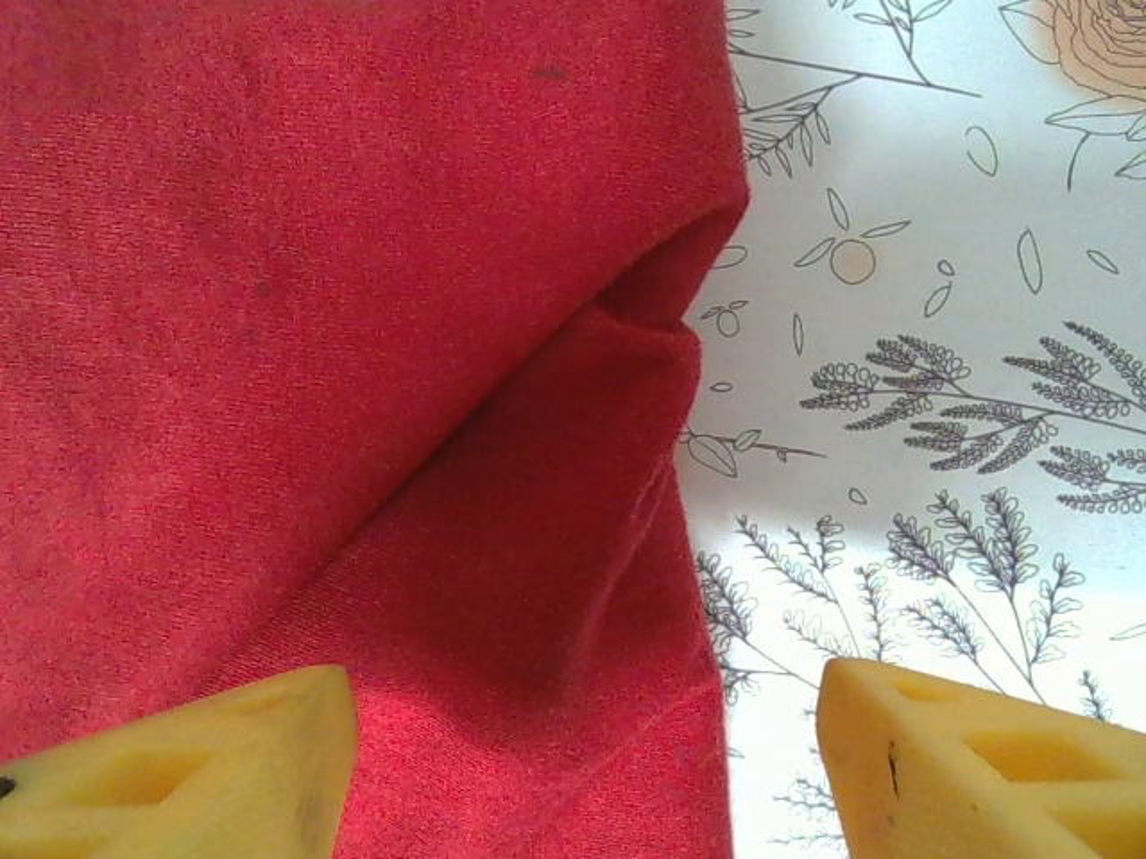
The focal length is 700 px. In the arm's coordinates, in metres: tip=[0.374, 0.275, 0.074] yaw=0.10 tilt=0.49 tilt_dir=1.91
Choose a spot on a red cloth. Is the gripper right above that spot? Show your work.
Red cloth: at (351, 267)
Going straight down, the gripper lands at: (615, 609)
Error right in the picture ≈ -0.049 m
Error up in the picture ≈ 0.070 m
Picture right, in the arm's axes = (cos(yaw), sin(yaw)) = (cos(0.10), sin(0.10)) = (0.995, 0.100)
Picture up, in the arm's axes = (-sin(yaw), cos(yaw)) = (-0.100, 0.995)
Move = error right × picture right + error up × picture up = -0.049 × (0.995, 0.100) + 0.070 × (-0.100, 0.995) = (-0.056, 0.065) m
Goal = tip + move = (0.374, 0.275) + (-0.056, 0.065) = (0.318, 0.340) m
Distance to move = √((-0.056)² + 0.065²) = 0.086 m
Lined up (within 0.02 m)? 0.086 ≥ 0.02, so no
